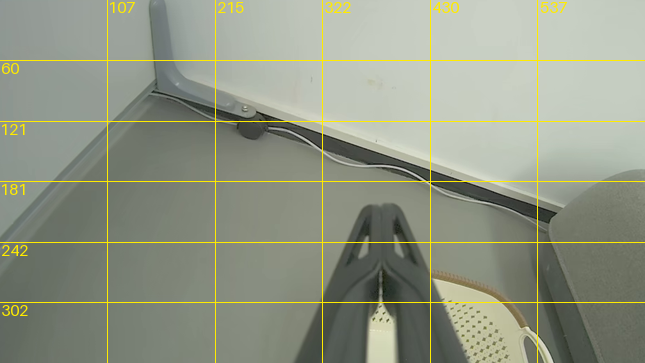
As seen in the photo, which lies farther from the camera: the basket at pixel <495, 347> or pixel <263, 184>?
pixel <263, 184>
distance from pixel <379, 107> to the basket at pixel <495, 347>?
0.453 m
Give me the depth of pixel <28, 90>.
0.386 m
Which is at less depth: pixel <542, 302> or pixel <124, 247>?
pixel <124, 247>
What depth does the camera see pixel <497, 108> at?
0.614 m
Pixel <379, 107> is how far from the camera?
0.655 m
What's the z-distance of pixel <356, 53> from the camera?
0.590 m
